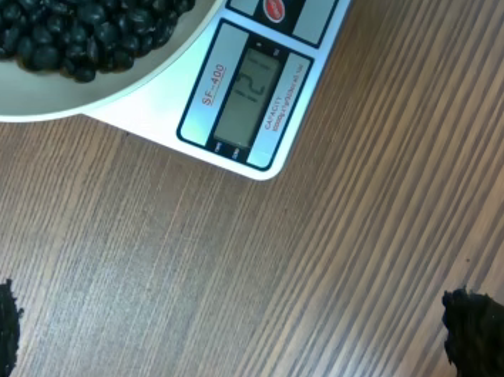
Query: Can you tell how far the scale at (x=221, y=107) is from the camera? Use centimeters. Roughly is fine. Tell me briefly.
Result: Relative to the camera, the scale at (x=221, y=107) sits at a depth of 25 centimeters.
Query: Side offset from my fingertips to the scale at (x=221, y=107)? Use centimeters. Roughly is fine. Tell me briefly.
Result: Taken left-right from the claw, the scale at (x=221, y=107) is located 1 centimeter left.
